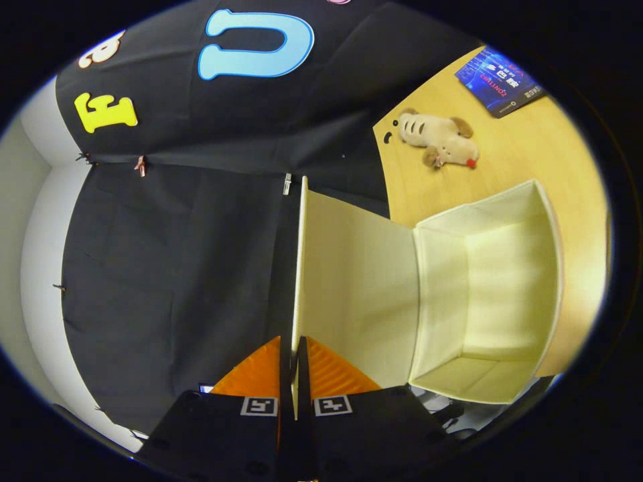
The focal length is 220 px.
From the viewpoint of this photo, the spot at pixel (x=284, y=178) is 934 millimetres away.
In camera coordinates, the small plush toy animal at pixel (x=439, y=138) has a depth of 368 millimetres.
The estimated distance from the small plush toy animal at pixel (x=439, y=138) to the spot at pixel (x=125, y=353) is 1270 millimetres.
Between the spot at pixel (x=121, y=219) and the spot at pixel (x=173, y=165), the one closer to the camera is the spot at pixel (x=121, y=219).
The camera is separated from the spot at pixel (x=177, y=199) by 741 millimetres.
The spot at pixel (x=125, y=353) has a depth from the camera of 485 millimetres.
